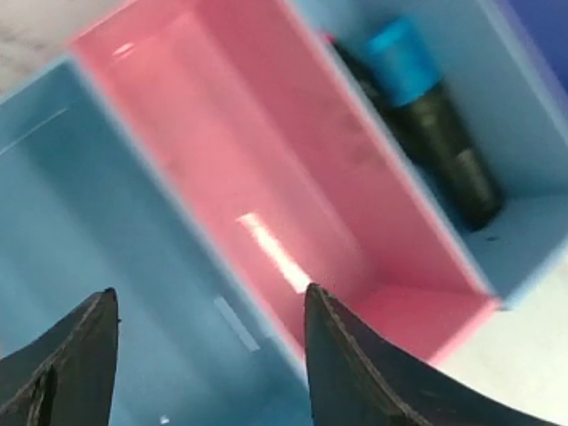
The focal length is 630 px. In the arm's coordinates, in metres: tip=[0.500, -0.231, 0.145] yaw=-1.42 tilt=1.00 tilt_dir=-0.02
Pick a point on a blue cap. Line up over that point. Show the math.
Blue cap: at (402, 58)
Spot straight below the gripper: (138, 296)
Gap right in the image ≈ 0.113 m
Gap up in the image ≈ 0.104 m
Image right, in the arm's axes = (cos(yaw), sin(yaw)) = (cos(-1.42), sin(-1.42)) = (0.150, -0.989)
Image up, in the arm's axes = (-sin(yaw), cos(yaw)) = (0.989, 0.150)
Move = gap right * image right + gap up * image up = 0.113 * (0.150, -0.989) + 0.104 * (0.989, 0.150) = (0.120, -0.096) m
Target = tip + move = (0.500, -0.231) + (0.120, -0.096) = (0.620, -0.327) m
Length of the move = sqrt(0.120^2 + (-0.096)^2) = 0.154 m
Already lined up (within 0.02 m)? 0.154 >= 0.02, so no
